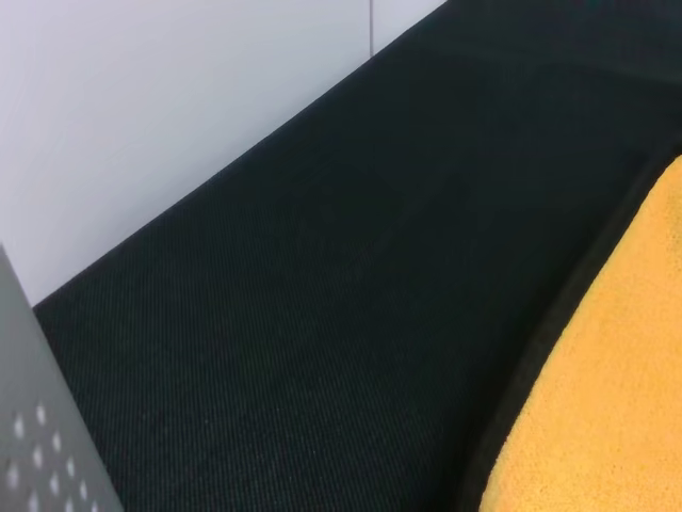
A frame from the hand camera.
Of pixel [622, 154] and pixel [445, 302], which sits deeper in the scene?
=> pixel [622, 154]
So how far away from us is pixel [256, 443] in this picture? Measure in mm. Roughly is fine.
=> 289 mm
So how much further back is pixel [250, 160] than pixel [371, 397], then? Measure in mm. Roughly is fine.
=> 147 mm
Please determine whether pixel [440, 249] is closer to the camera than pixel [295, 88]. Answer yes or no.
=> yes
